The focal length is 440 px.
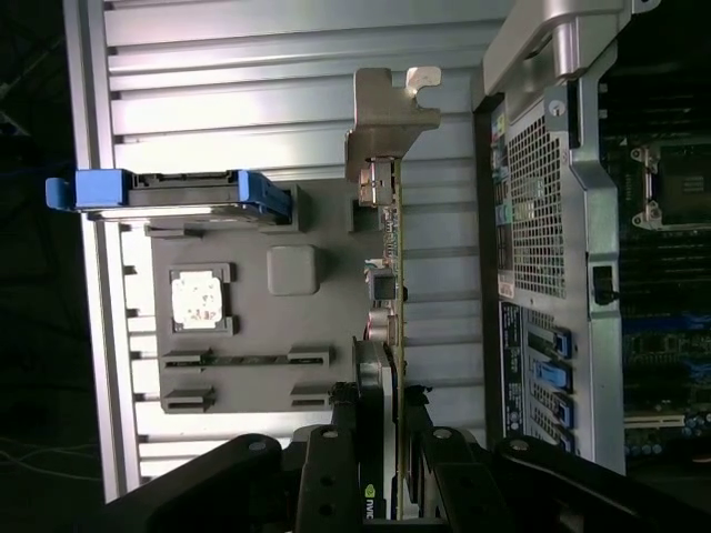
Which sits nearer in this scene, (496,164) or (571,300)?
(571,300)

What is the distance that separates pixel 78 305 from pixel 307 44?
1186 millimetres

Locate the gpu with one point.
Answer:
(388, 261)

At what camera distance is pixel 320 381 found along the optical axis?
39.2cm

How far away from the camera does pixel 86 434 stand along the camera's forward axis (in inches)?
49.83

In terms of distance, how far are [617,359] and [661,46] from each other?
0.245m

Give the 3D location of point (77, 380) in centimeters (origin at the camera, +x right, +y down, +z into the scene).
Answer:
(-80.6, 31.5, 125.9)

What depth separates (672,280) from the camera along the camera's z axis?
0.367m

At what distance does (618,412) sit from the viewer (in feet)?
0.740

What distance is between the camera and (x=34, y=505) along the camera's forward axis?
1.289 metres

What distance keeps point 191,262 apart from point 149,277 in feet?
0.150

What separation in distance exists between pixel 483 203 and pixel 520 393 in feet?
0.548

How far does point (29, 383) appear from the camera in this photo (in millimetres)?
1266

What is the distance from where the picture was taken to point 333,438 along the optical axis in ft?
0.349

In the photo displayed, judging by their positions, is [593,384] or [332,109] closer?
[593,384]

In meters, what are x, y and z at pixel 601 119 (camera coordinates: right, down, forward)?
(0.205, -0.127, 0.359)

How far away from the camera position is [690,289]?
0.367 m

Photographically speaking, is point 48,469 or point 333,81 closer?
point 333,81
